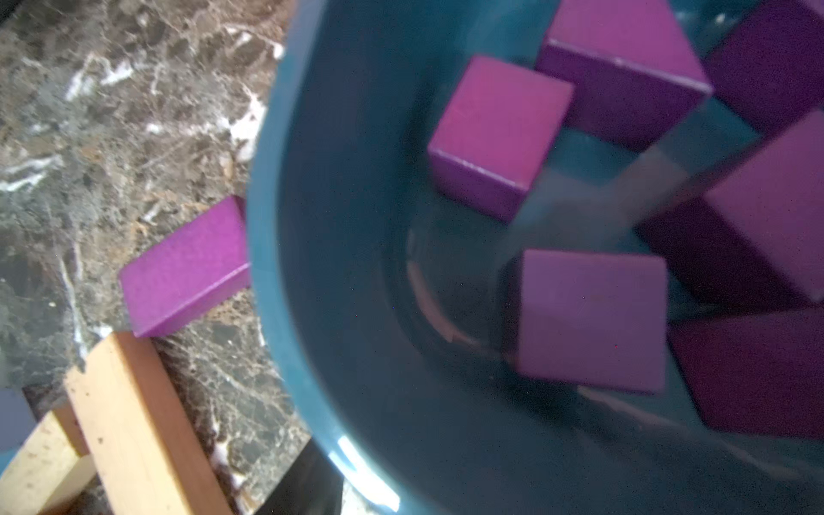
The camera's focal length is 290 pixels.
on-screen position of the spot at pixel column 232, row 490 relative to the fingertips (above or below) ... below
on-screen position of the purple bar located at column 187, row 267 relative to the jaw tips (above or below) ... above
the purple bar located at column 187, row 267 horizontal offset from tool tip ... left 0.085 meters
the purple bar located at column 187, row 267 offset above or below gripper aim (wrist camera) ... up 0.038 meters
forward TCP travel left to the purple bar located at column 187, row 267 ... 0.035 meters
